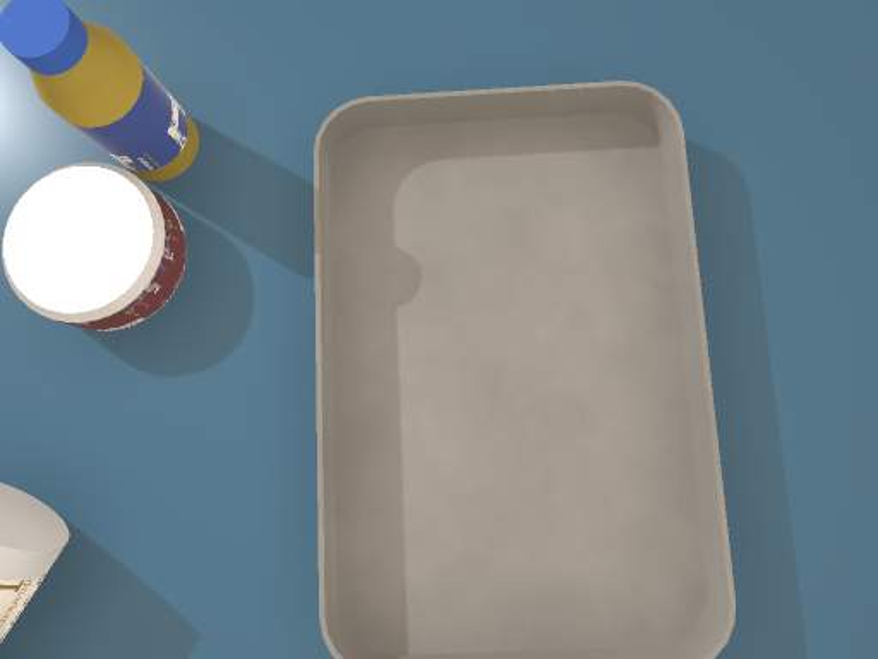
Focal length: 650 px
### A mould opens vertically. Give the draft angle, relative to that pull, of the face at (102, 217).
90°

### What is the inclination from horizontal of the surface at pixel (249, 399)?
0°

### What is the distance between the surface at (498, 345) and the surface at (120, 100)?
215 mm

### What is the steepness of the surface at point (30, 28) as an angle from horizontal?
0°

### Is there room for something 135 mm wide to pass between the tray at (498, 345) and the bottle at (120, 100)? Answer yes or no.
no

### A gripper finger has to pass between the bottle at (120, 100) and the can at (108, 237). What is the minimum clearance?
4 mm

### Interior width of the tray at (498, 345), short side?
183 mm

